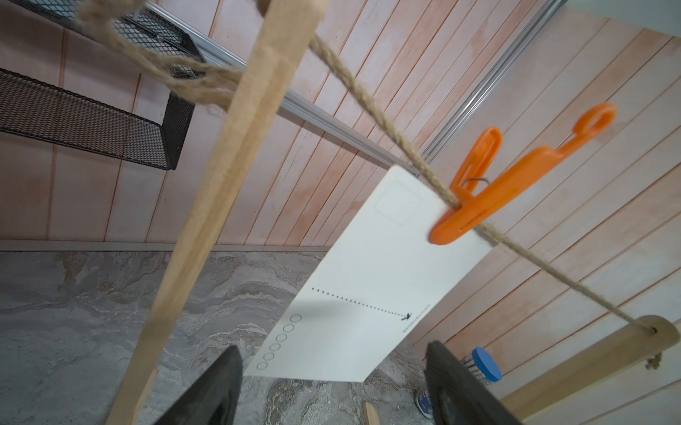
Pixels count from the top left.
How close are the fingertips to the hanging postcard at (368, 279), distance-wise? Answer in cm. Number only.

4.3

